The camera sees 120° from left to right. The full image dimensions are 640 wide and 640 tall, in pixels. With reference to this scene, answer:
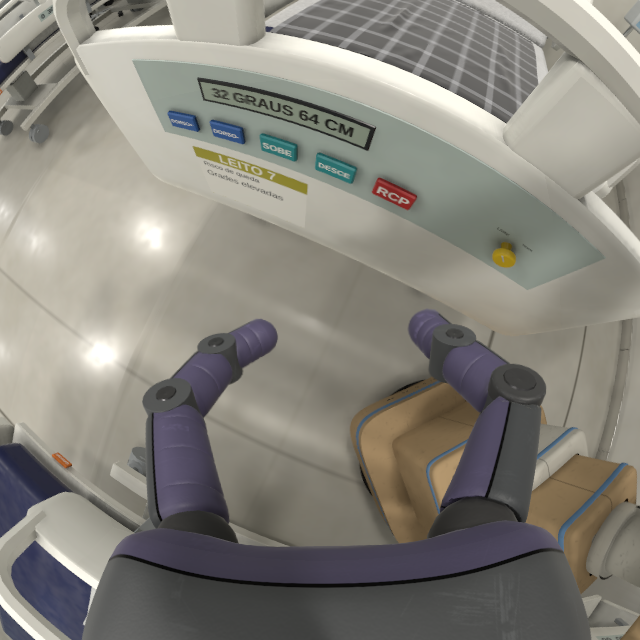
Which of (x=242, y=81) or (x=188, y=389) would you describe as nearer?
(x=188, y=389)

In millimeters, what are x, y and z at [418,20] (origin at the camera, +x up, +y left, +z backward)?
(893, -294, -566)

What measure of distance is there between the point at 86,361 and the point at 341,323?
1.009 metres

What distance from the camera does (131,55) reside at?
0.722 ft

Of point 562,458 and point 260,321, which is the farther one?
point 562,458

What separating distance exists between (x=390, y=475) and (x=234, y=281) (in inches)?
32.20

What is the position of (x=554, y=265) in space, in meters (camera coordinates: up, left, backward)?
(0.067, -0.286, -0.294)

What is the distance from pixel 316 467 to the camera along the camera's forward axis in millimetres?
969

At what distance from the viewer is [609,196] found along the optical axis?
136.8 cm

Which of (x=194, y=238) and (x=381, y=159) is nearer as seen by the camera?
(x=381, y=159)

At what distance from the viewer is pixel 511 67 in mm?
565

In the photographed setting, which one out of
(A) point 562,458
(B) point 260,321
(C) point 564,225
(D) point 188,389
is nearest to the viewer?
(D) point 188,389

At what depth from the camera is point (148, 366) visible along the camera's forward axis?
0.977 meters

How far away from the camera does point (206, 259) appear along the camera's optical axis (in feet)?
3.471

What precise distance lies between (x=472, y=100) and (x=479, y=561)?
2.544 ft

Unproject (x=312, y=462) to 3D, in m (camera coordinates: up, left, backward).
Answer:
(-0.487, 0.026, -0.971)

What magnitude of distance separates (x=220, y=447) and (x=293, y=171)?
913 mm

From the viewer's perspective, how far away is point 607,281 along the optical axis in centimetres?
25.4

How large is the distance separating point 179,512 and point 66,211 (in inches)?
64.55

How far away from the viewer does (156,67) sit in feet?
0.780

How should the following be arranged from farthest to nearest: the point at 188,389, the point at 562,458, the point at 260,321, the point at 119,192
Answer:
the point at 119,192 > the point at 562,458 > the point at 260,321 > the point at 188,389

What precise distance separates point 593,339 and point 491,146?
1.614 m

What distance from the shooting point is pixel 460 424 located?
27.09 inches
